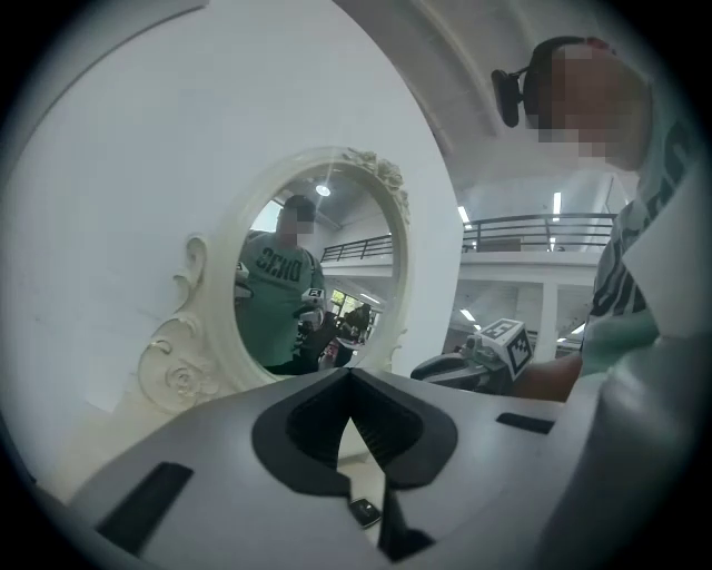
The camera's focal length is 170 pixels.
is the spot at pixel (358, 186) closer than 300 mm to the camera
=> No.
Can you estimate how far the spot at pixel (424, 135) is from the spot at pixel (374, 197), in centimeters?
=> ~68.3 cm.
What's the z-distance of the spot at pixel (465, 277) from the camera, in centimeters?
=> ~274.7 cm.
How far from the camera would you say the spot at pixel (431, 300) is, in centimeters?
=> ~71.1 cm.
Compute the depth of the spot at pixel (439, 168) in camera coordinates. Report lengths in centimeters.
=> ~83.2 cm.
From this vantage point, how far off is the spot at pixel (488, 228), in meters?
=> ~2.865 m.
